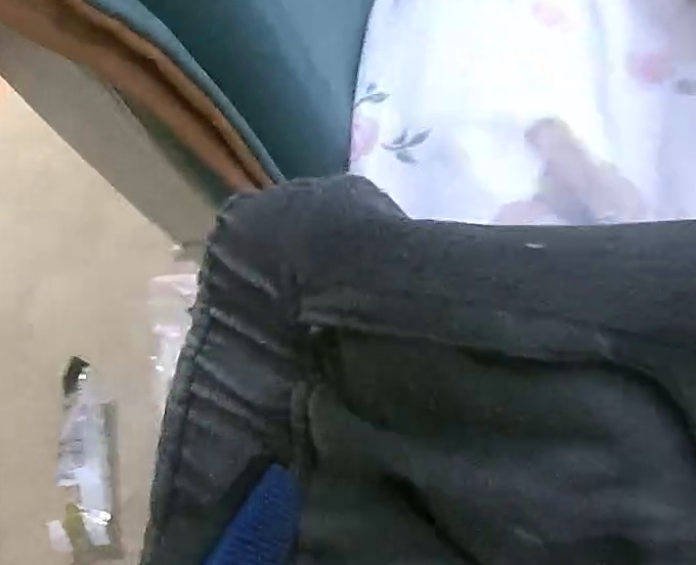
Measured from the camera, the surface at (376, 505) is 162 mm away.
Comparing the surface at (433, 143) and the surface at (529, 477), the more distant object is the surface at (433, 143).
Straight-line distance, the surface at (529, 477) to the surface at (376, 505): 44 mm.
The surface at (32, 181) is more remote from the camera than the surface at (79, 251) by 262 mm.
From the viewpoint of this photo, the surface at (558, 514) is 137 mm away.
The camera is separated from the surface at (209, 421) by 161 mm.
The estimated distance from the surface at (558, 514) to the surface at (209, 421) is 91 mm.
